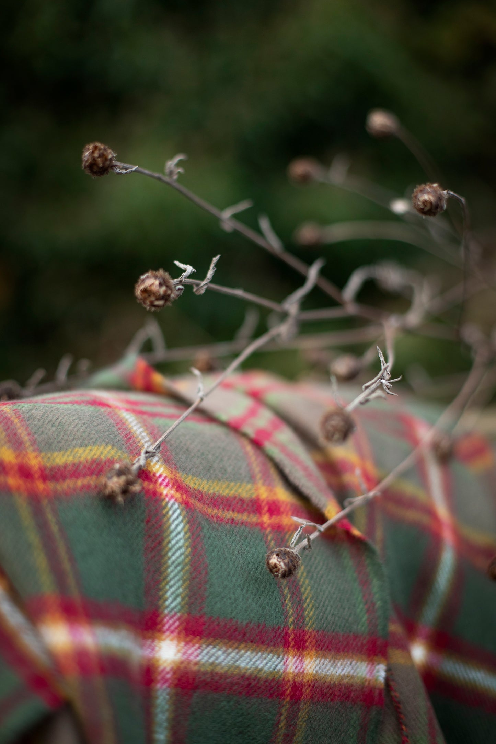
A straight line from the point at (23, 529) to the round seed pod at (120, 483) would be 1.4 inches long.
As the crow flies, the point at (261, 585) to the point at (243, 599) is 0.4 inches.
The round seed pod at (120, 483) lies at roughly 11.4 inches from the camera.
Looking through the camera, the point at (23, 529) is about 10.9 inches away.
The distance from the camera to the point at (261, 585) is 12.5 inches.
